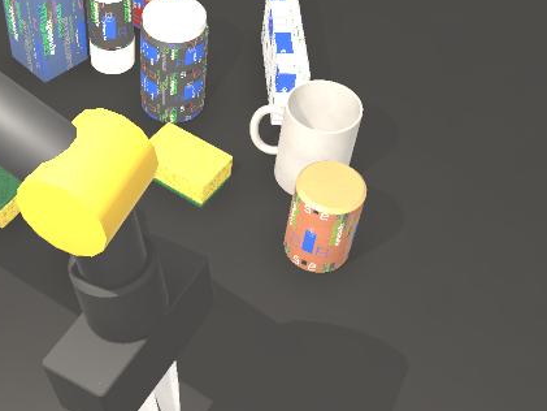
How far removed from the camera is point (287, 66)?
1.045m

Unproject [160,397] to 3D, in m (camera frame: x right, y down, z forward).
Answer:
(-0.094, 0.159, 0.691)

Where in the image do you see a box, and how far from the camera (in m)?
(283, 46), 1.069 m

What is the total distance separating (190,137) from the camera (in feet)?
3.340

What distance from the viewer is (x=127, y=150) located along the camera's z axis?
0.479m

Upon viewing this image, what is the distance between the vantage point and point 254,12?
1.247m

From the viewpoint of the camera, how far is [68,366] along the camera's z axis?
0.551 metres

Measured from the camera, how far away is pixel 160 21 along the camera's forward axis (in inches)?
38.82

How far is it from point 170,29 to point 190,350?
1.219ft

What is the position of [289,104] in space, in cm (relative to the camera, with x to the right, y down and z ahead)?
(1.7, -11.6, 98.8)

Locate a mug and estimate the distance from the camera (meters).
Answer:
(315, 113), 1.033 meters

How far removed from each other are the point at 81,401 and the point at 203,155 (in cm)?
48.3

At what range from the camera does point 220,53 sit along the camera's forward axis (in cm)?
118.1

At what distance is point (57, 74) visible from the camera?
3.670 ft
